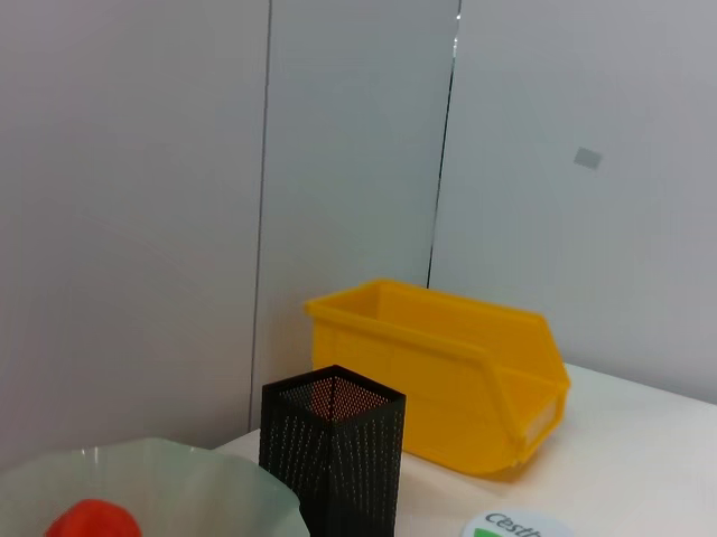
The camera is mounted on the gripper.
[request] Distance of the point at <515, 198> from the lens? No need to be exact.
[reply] Roughly 0.91 m.
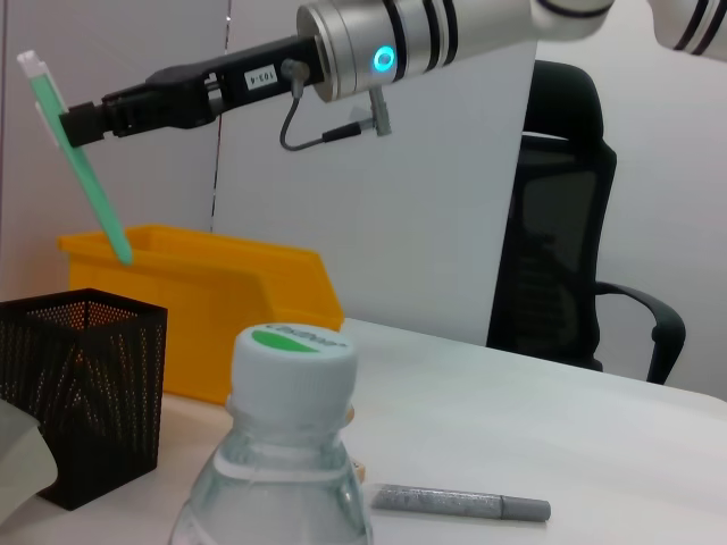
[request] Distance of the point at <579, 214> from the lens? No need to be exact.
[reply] Roughly 1.84 m.
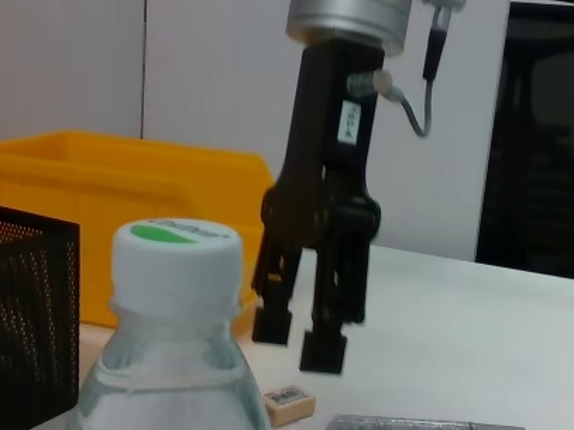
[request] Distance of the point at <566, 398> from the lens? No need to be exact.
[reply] Roughly 0.56 m.
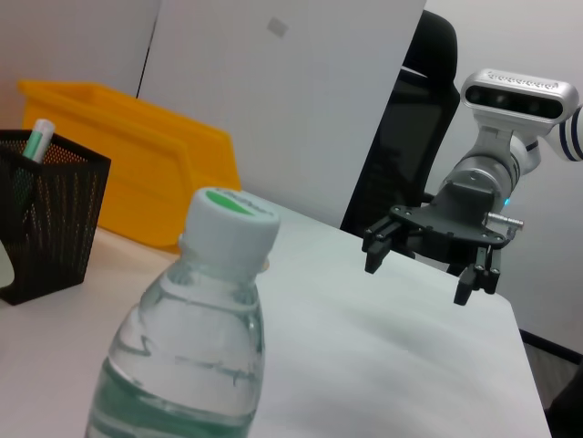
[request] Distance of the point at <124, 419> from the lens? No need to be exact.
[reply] Roughly 0.20 m.
